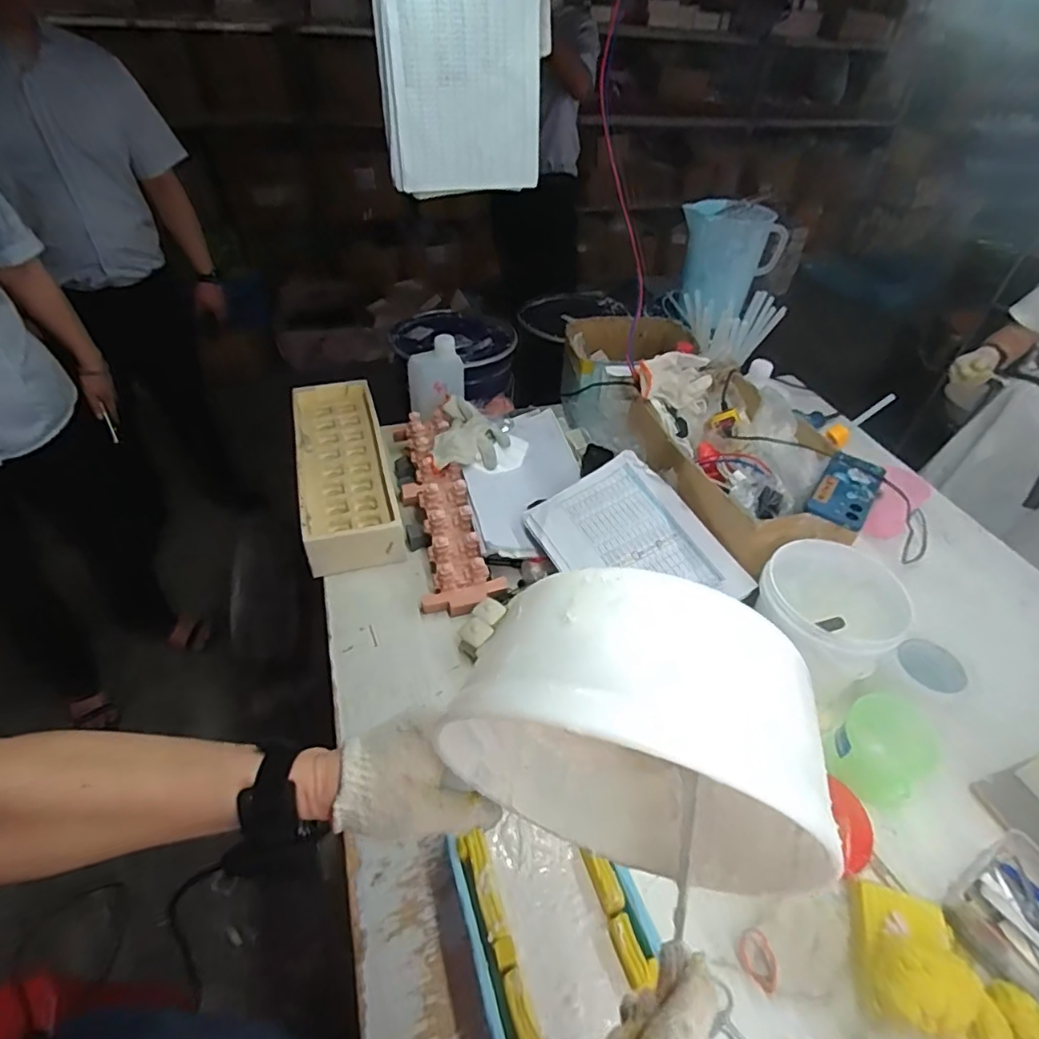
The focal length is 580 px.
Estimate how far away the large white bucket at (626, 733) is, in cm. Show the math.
Opposite edges: (433, 741), (821, 741)
Real span ≈ 23.7 cm
Span in pixels = 821 - 433 = 388 px
Distance from the camera = focal length * real span / span in pixels = 580 * 23.7 / 388 = 35.4 cm
